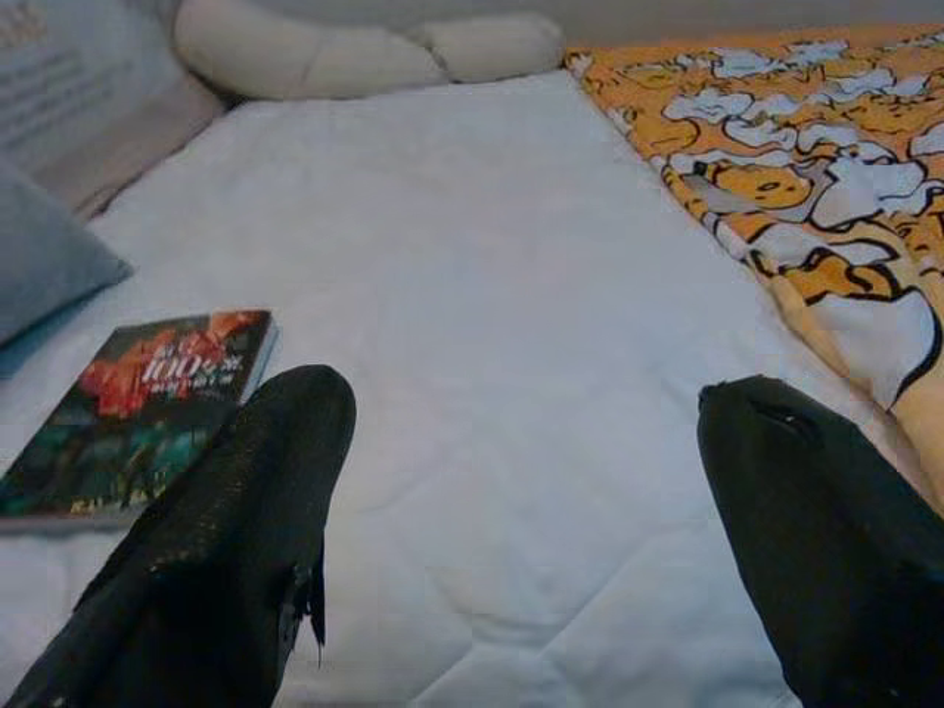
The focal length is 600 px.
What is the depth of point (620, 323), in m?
0.494
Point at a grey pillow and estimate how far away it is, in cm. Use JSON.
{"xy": [53, 261], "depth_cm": 53.0}
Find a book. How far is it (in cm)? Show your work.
Pixel: (165, 382)
Opposite edges: (43, 526), (226, 311)
Span in the image = sqrt((226 - 43)^2 + (526 - 311)^2) = 282 px
Physical span: about 20.7 cm
Distance = focal length * physical span / span in the image = 600 * 20.7 / 282 = 44.0 cm
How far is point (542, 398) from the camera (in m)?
0.428
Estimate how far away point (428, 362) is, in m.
0.469
